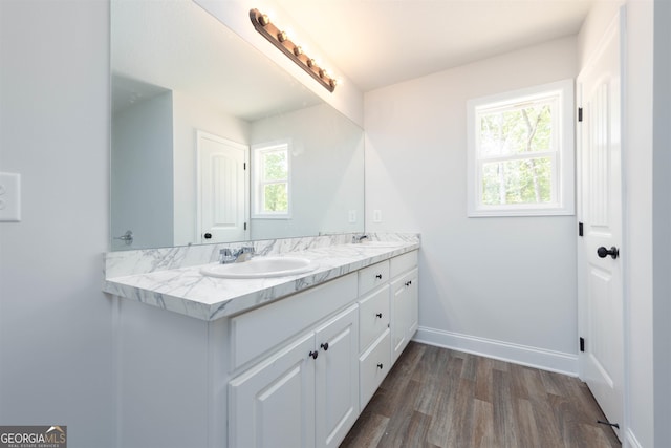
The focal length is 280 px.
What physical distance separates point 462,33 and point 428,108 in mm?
593

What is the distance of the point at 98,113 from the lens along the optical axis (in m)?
0.95

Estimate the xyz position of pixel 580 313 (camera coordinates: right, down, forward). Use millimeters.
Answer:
(1608, 585, 1812)

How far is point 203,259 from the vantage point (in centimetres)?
125

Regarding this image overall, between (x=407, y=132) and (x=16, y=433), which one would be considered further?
(x=407, y=132)

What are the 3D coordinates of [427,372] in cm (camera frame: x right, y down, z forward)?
(63, 103, 190)

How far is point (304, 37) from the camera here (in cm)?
186

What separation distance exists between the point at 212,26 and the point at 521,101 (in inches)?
83.4

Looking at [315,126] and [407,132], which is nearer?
[315,126]

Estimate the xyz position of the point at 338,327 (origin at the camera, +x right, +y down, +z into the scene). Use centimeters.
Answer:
(1, 44, 117)

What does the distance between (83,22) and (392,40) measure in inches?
67.3

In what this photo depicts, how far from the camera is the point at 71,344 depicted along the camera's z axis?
887 mm

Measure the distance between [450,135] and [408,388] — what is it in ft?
6.22

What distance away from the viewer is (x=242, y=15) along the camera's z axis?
4.73 feet

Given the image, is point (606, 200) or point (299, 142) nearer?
point (606, 200)

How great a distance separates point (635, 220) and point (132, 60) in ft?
6.87

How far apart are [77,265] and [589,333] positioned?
2598mm

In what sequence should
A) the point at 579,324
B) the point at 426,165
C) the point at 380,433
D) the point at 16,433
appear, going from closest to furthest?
the point at 16,433
the point at 380,433
the point at 579,324
the point at 426,165

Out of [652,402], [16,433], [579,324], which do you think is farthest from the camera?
[579,324]

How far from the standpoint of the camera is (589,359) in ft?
5.55

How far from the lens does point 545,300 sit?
1961 millimetres

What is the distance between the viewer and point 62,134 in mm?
870

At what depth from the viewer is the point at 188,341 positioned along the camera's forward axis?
735mm
